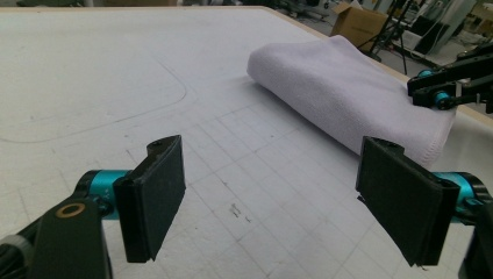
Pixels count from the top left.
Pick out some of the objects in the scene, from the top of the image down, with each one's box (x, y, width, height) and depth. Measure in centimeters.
- black tripod: [357, 0, 56, 74]; 255.5 cm
- brown cardboard box: [330, 2, 57, 49]; 247.3 cm
- lavender folded towel: [248, 36, 207, 131]; 22.7 cm

